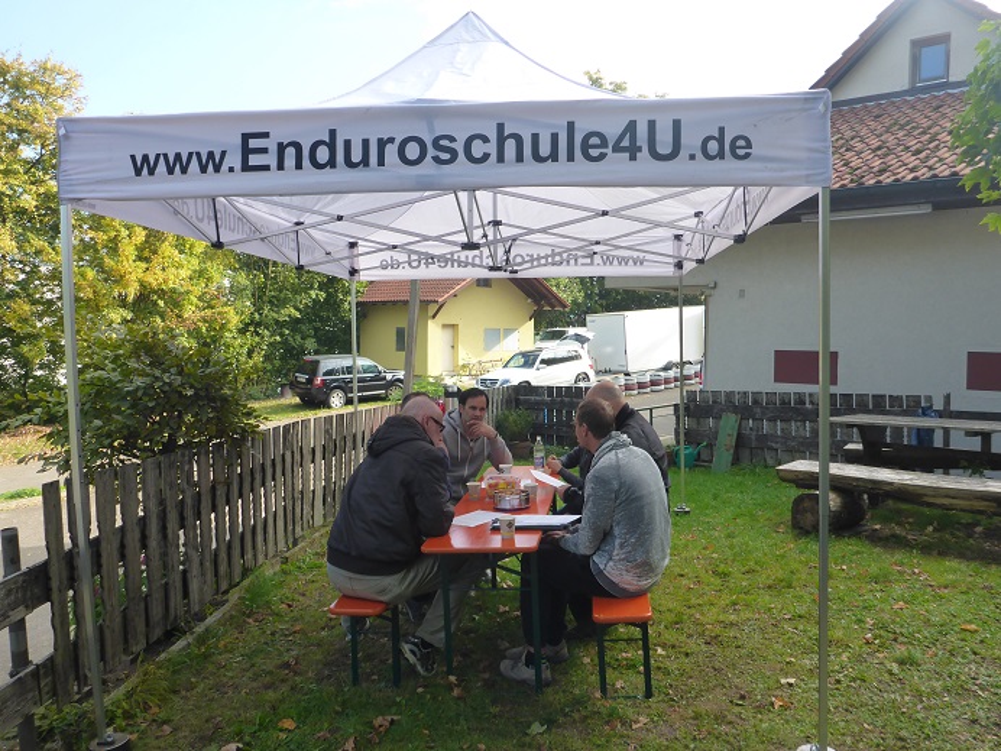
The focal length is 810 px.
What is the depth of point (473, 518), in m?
3.969
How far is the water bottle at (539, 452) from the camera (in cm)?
538.7
